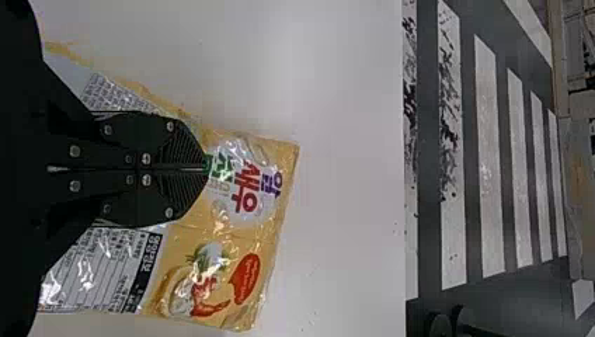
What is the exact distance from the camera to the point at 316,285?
384mm

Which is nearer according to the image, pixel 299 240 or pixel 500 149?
pixel 299 240

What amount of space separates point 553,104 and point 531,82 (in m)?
1.316

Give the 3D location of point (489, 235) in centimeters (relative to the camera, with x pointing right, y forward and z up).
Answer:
(168.8, 273.5, -61.5)

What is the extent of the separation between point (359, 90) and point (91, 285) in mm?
407

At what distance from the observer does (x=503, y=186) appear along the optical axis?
121.02 inches

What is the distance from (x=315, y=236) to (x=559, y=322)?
5439 mm

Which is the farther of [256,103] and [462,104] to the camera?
[462,104]

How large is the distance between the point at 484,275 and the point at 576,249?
362.8cm

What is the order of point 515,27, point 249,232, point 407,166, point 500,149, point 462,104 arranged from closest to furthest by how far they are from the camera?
point 249,232
point 407,166
point 462,104
point 500,149
point 515,27

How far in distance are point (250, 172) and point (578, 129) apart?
24.499ft

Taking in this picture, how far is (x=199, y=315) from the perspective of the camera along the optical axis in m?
0.242

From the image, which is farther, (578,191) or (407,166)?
(578,191)

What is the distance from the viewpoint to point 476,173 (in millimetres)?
2655

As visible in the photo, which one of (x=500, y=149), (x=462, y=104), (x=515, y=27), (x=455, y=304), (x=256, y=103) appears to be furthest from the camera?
(x=515, y=27)

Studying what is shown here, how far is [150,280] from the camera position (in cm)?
21.1

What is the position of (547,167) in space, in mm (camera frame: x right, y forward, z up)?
(3548, 4362, -9)

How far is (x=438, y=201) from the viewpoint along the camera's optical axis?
7.134 ft

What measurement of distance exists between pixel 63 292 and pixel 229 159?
0.456ft

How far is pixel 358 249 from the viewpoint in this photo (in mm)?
440

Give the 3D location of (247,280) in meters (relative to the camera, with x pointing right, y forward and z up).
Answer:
(-0.048, 0.269, -0.100)

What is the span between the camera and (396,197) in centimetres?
51.1

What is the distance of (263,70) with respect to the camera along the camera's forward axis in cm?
35.8
